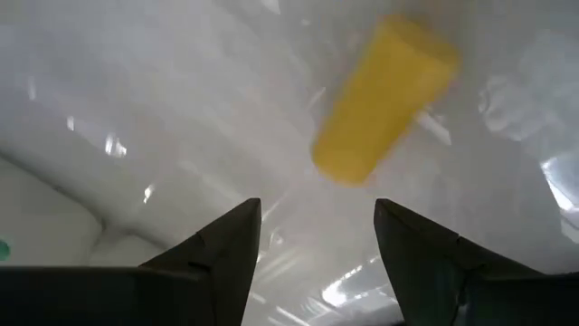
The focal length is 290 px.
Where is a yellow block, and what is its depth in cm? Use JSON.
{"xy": [403, 76], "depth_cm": 9.8}
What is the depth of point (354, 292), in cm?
23.4
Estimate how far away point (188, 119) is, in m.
0.163
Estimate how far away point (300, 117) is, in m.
0.143
